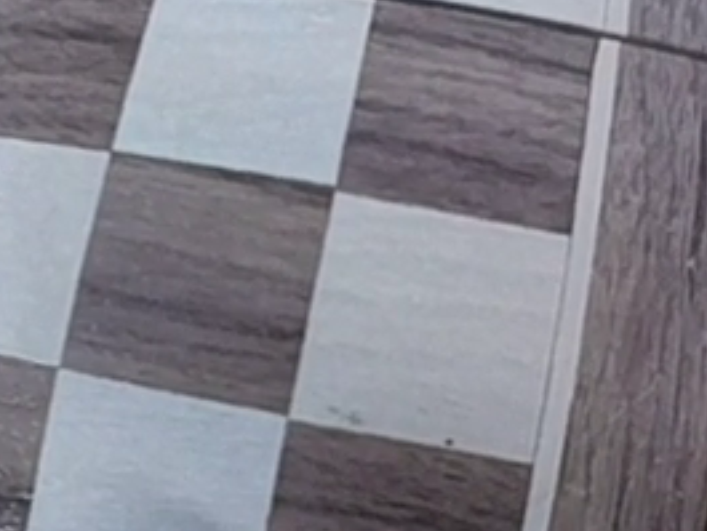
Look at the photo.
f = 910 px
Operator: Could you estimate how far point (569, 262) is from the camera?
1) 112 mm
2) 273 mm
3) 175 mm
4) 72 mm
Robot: 1)
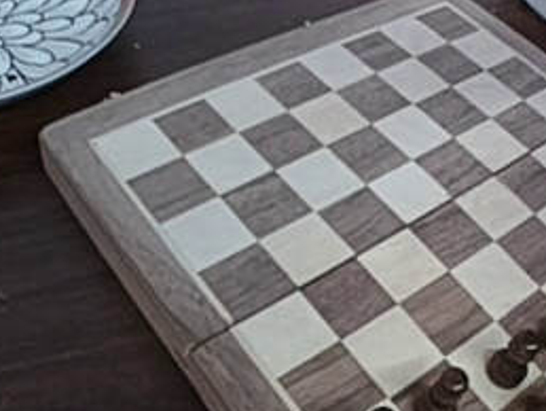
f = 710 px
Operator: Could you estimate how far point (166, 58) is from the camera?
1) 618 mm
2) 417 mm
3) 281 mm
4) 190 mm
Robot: 2)
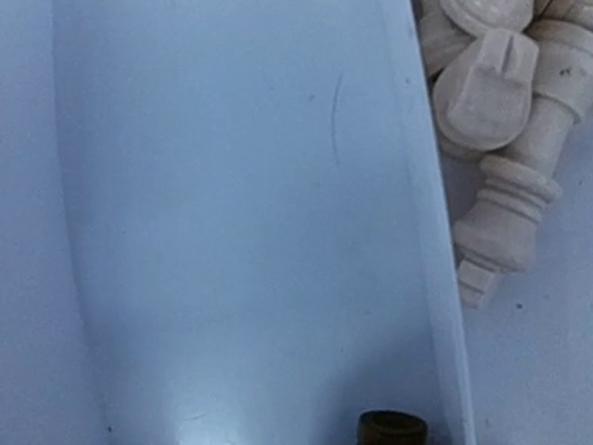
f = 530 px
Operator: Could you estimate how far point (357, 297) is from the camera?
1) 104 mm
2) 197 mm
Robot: 1)
